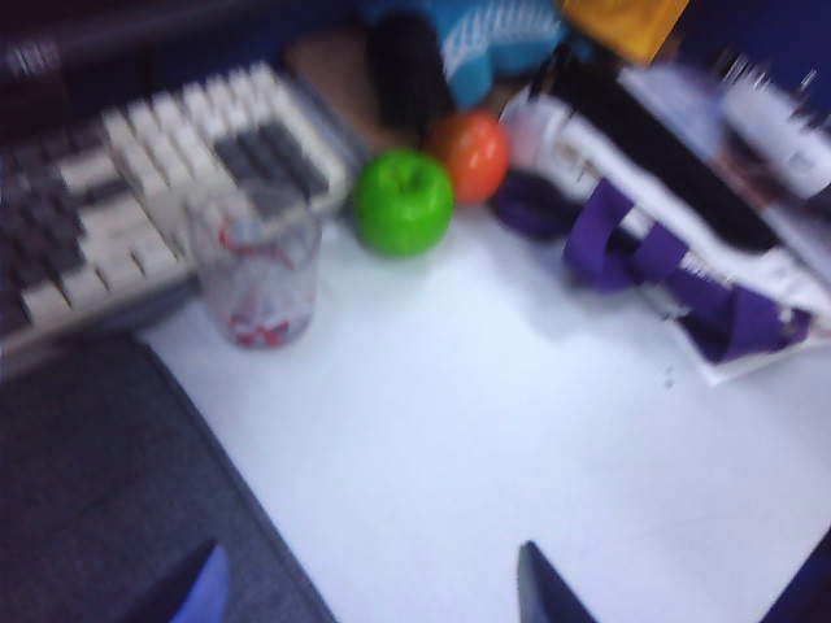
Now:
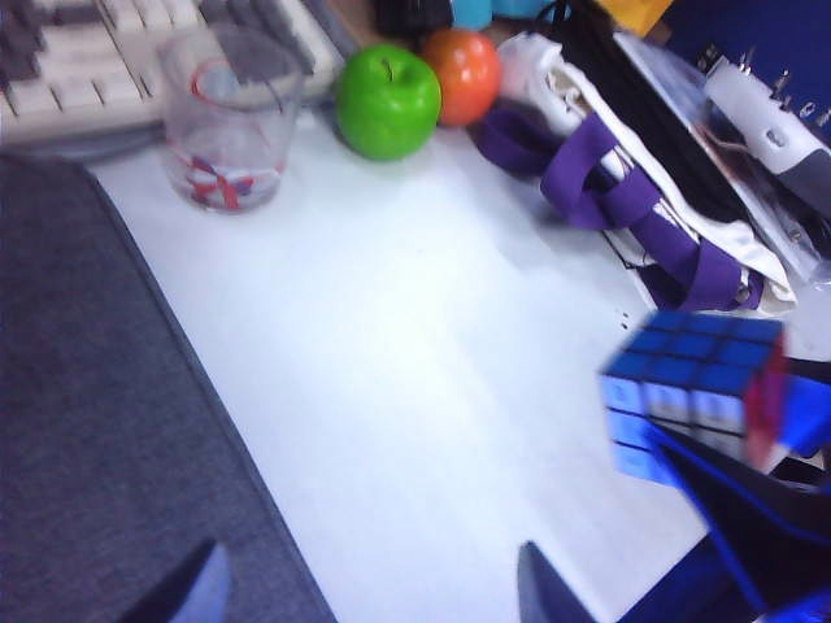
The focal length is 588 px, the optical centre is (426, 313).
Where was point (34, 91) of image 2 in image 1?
[82, 276]
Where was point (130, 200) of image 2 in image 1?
[182, 355]
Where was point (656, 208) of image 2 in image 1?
[682, 264]
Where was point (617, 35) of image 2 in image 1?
[622, 72]
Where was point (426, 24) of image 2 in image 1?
[428, 113]
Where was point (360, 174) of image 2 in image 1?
[387, 275]
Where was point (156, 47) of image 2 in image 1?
[182, 202]
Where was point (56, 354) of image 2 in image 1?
[143, 538]
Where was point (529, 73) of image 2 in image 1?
[536, 144]
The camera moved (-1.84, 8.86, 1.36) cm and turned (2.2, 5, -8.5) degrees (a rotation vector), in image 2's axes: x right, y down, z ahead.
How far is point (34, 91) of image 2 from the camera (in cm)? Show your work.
Match in image 1: (82, 276)
Lens distortion: small
Without the rotation = (82, 276) rotated by (-2.2, -5, 8.5) degrees = (19, 240)
Disparity in y = 240 - 91 = 149 px
Pixels from centre = 240 - 313 = -73 px
Depth = (focal length · move down - pixels from centre · move ahead) / disparity = (588 · 8.86 - (-73) · 1.36) / 149 = (5209.68 - (-99.28)) / 149 = 5308.96 / 149 = 35.6 cm
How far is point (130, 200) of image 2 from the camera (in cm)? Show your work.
Match in image 1: (182, 355)
Lens distortion: small
Without the rotation = (182, 355) rotated by (-2.2, -5, 8.5) degrees = (113, 338)
Disparity in y = 338 - 200 = 138 px
Pixels from centre = 338 - 313 = 25 px
Depth = (focal length · move down - pixels from centre · move ahead) / disparity = (588 · 8.86 - 25 · 1.36) / 138 = (5209.68 - 34) / 138 = 5175.68 / 138 = 37.5 cm
